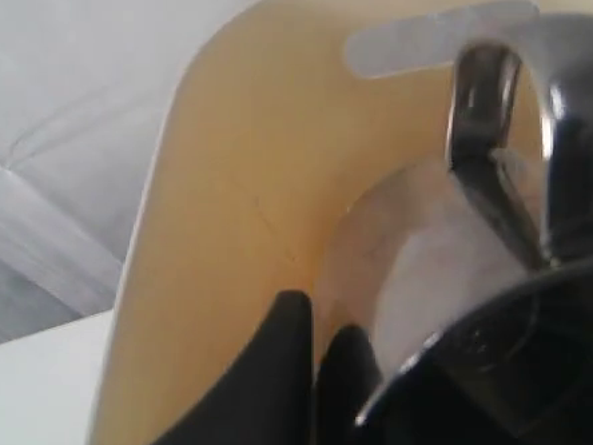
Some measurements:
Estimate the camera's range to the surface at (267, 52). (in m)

0.237 m

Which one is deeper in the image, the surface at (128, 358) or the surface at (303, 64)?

the surface at (303, 64)

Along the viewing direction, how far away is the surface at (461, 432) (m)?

0.078 m

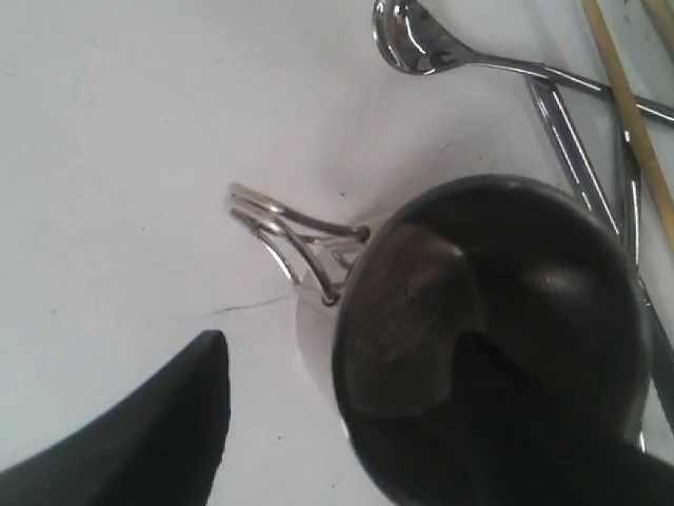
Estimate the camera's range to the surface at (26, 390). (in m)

0.162 m

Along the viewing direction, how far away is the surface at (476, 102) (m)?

0.209 m

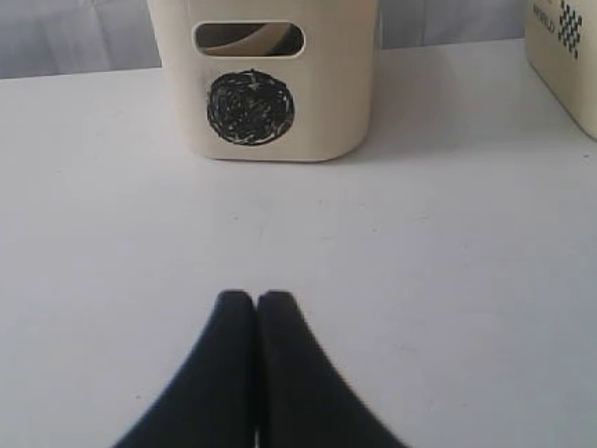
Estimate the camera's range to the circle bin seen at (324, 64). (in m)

0.465 m

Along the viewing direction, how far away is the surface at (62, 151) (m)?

0.566 m

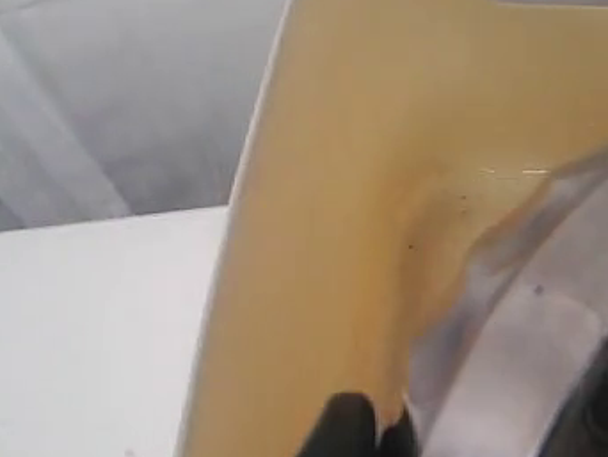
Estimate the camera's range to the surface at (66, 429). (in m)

0.340 m

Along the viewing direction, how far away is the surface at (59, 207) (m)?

0.515 m

